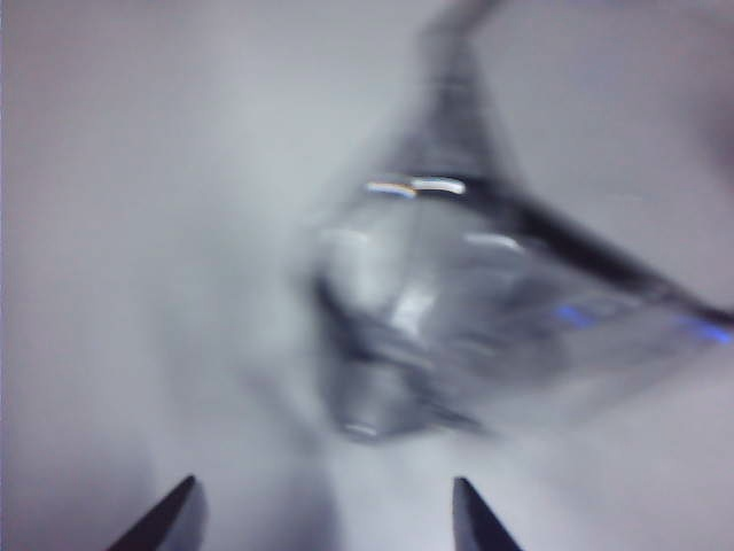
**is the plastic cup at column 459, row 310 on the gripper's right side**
Yes

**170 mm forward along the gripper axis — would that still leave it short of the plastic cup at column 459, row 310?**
No

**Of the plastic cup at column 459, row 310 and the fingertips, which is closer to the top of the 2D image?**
The plastic cup at column 459, row 310

